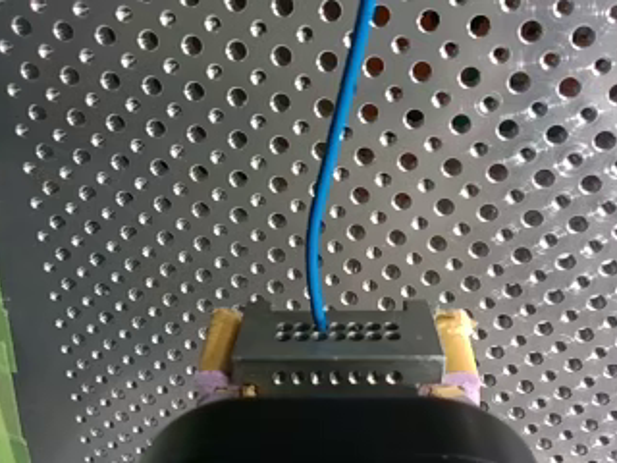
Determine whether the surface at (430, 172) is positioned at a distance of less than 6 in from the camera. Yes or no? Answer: No
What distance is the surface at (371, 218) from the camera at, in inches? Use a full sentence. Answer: Along the camera's viewing axis, the surface at (371, 218) is 11.0 in out.
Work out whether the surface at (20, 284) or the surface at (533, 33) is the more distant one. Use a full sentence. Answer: Out of the surface at (20, 284) and the surface at (533, 33), the one further from the camera is the surface at (20, 284).
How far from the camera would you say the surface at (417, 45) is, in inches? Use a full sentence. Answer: From the lens, the surface at (417, 45) is about 9.2 in away.
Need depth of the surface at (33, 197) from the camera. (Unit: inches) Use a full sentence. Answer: Seen from the camera, the surface at (33, 197) lies at a depth of 12.0 in.
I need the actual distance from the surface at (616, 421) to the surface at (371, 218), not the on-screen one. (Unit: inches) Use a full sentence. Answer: The straight-line distance between the surface at (616, 421) and the surface at (371, 218) is 7.0 in.
